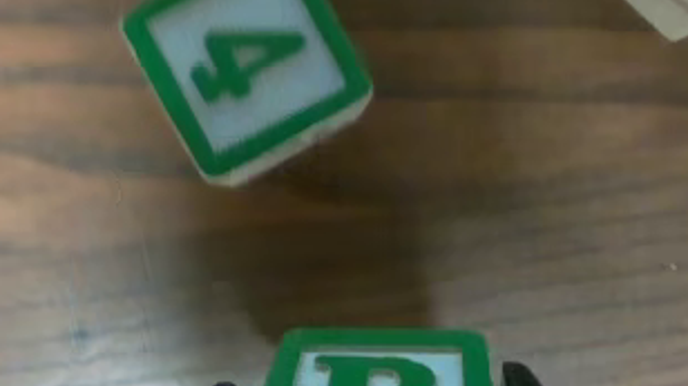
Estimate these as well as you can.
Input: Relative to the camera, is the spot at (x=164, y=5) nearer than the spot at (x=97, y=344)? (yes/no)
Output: Yes
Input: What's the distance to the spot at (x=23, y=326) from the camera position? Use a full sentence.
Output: Seen from the camera, the spot at (x=23, y=326) lies at a depth of 13.8 cm.
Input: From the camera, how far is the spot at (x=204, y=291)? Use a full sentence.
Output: The camera sees the spot at (x=204, y=291) at a depth of 14.0 cm.
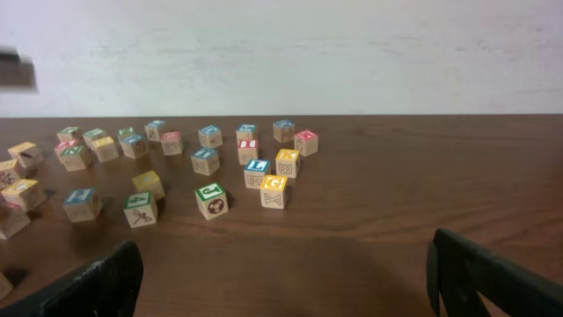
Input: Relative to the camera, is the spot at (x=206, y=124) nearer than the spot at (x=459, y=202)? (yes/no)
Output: No
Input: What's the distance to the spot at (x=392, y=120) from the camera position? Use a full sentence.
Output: Seen from the camera, the spot at (x=392, y=120) lies at a depth of 57.6 cm.
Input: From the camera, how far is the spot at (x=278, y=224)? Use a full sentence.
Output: The camera sees the spot at (x=278, y=224) at a depth of 33.8 cm.
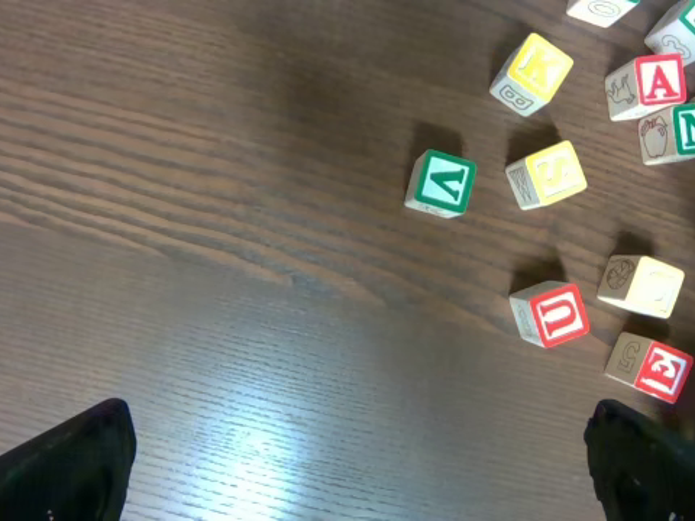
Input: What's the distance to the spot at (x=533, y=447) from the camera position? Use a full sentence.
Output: Seen from the camera, the spot at (x=533, y=447) lies at a depth of 29.8 cm.
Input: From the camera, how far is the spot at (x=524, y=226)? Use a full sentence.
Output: The camera sees the spot at (x=524, y=226) at a depth of 29.6 cm.
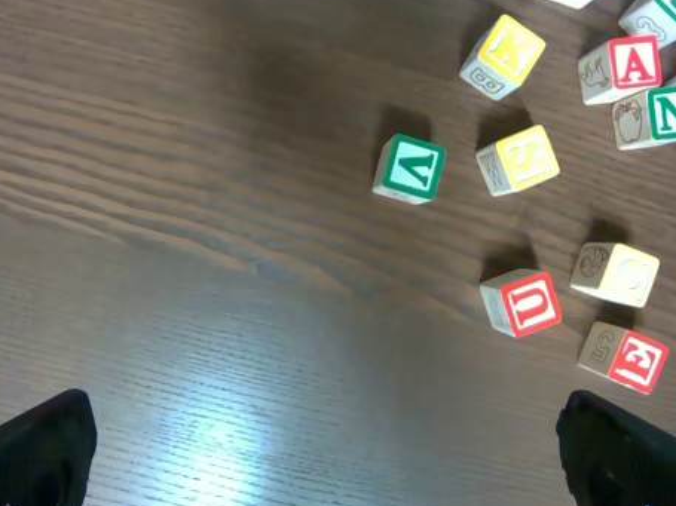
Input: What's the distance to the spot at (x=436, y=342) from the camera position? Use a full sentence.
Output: Seen from the camera, the spot at (x=436, y=342) lies at a depth of 29.9 cm.
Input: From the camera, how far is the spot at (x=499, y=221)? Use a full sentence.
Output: The camera sees the spot at (x=499, y=221) at a depth of 30.2 cm.
